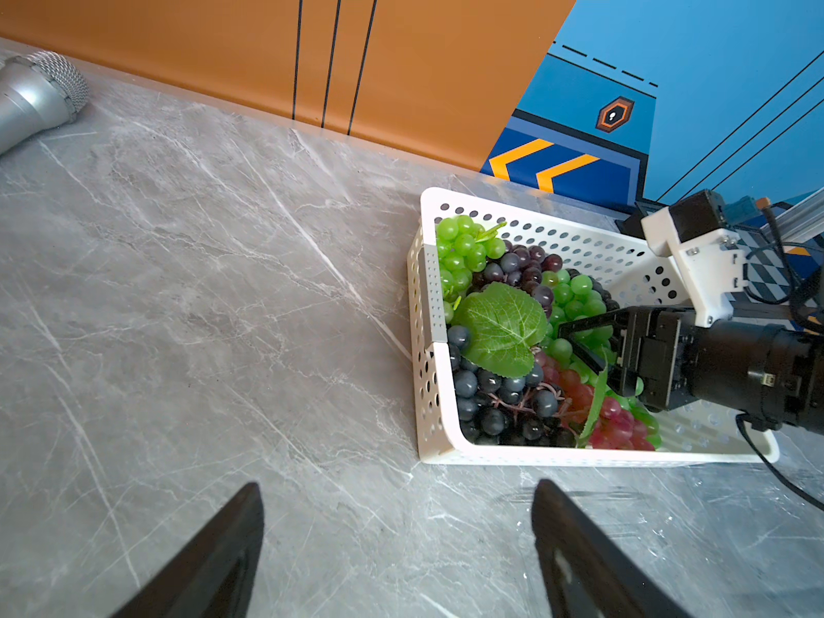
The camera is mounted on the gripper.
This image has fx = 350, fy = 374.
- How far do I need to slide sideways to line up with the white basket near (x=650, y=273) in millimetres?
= 283 right
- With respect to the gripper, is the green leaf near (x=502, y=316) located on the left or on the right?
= right
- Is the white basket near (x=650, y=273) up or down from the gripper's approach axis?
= down
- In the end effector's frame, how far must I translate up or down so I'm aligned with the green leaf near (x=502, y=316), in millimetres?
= 45 down
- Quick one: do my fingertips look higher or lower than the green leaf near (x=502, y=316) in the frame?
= lower
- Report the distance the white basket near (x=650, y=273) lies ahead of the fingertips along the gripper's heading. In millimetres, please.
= 301
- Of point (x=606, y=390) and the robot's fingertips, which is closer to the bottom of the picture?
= the robot's fingertips
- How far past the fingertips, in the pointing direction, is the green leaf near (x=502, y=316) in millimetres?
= 180
